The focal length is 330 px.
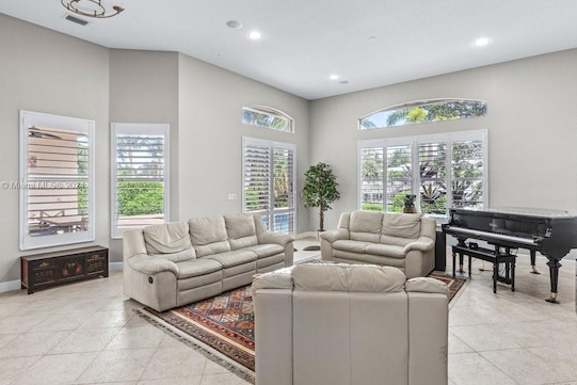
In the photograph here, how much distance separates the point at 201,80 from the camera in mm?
5829

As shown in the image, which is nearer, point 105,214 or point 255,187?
point 105,214

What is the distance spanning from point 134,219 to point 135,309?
2074 mm

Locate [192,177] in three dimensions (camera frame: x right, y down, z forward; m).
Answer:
(-1.66, -0.26, 5.73)

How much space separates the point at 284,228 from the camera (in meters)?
7.82

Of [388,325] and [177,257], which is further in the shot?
[177,257]

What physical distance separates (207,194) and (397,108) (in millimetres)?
4478

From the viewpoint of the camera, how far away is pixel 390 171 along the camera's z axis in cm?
728

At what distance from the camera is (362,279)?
181 cm

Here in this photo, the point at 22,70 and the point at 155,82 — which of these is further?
the point at 155,82

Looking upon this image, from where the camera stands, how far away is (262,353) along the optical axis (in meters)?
1.86

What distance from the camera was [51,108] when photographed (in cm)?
471

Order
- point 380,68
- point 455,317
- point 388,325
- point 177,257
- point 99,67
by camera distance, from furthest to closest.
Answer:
point 380,68 → point 99,67 → point 177,257 → point 455,317 → point 388,325

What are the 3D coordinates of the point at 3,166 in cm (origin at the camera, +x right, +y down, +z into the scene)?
(-370, -34, 434)

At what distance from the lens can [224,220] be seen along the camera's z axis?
5.08 m

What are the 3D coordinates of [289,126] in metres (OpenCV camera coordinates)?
(0.03, -1.62, 8.06)

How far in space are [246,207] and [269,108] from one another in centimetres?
229

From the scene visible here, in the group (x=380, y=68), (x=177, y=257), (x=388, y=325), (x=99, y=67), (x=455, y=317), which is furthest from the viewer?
(x=380, y=68)

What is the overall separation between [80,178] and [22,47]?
73.8 inches

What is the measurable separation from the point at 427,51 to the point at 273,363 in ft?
17.5

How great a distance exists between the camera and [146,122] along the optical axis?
5.38 meters

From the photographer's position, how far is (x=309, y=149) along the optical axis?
8.60 metres

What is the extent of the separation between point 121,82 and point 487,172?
658 centimetres
